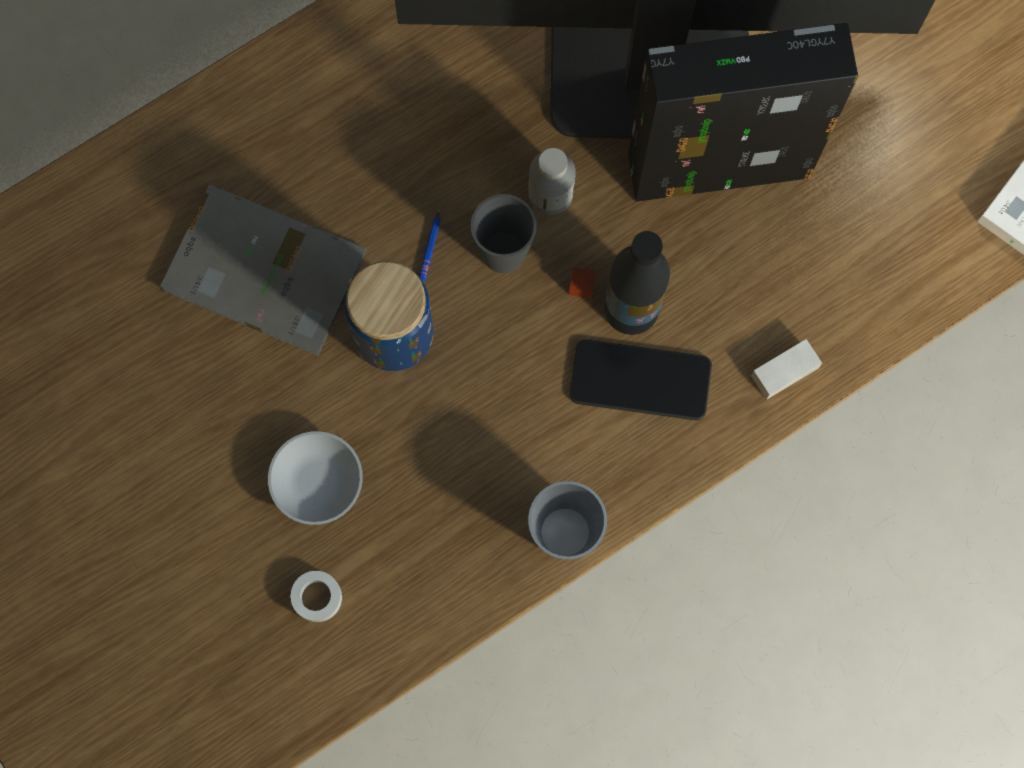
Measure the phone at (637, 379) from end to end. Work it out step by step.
True span ≈ 14.6 cm
Edges: (573, 370), (708, 389)
Span in the image = sqrt((708 - 573)^2 + (389 - 370)^2) = 136 px
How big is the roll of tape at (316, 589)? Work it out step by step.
True span ≈ 5.2 cm
Edges: (316, 571), (316, 621)
Span in the image = 621 - 571 = 50 px
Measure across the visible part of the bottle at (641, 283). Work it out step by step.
True span ≈ 5.7 cm
Edges: (610, 274), (665, 290)
Span in the image = sqrt((665 - 610)^2 + (290 - 274)^2) = 57 px
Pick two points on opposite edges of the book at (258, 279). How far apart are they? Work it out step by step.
True span ≈ 12.9 cm
Edges: (240, 323), (285, 215)
Span in the image = sqrt((285 - 240)^2 + (323 - 215)^2) = 117 px
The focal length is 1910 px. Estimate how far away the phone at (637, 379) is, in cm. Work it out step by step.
Depth = focal length * true span / span in the image = 1910 * 14.6 / 136 = 205.0 cm
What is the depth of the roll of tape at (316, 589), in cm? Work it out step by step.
Depth = focal length * true span / span in the image = 1910 * 5.2 / 50 = 198.6 cm
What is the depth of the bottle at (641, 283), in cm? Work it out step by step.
Depth = focal length * true span / span in the image = 1910 * 5.7 / 57 = 191.0 cm
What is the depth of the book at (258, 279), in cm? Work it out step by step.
Depth = focal length * true span / span in the image = 1910 * 12.9 / 117 = 210.6 cm
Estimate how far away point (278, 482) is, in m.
2.01
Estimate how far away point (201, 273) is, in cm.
206.6
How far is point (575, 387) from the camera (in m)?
2.04
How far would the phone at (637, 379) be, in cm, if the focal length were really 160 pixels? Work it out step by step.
Depth = focal length * true span / span in the image = 160 * 14.6 / 136 = 17.2 cm
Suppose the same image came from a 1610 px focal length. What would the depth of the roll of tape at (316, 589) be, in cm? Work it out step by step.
Depth = focal length * true span / span in the image = 1610 * 5.2 / 50 = 167.4 cm
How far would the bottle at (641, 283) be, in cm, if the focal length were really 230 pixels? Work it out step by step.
Depth = focal length * true span / span in the image = 230 * 5.7 / 57 = 23.0 cm
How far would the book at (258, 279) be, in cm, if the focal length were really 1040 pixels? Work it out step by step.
Depth = focal length * true span / span in the image = 1040 * 12.9 / 117 = 114.7 cm
